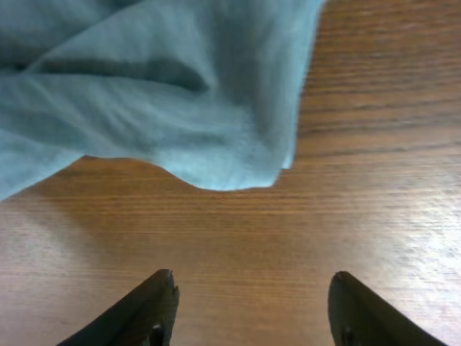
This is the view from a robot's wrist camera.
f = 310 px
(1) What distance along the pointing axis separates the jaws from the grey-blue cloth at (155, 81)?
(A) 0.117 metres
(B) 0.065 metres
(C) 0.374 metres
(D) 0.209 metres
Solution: B
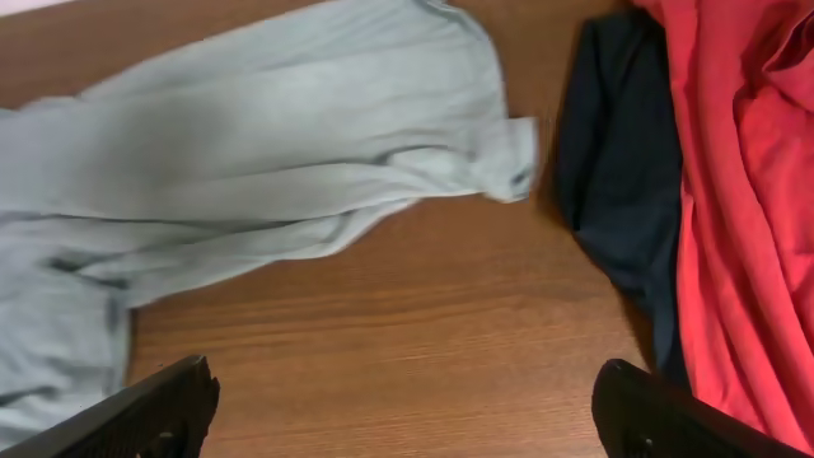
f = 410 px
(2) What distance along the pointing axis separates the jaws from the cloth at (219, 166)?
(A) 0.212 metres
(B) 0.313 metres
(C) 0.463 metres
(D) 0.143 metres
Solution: B
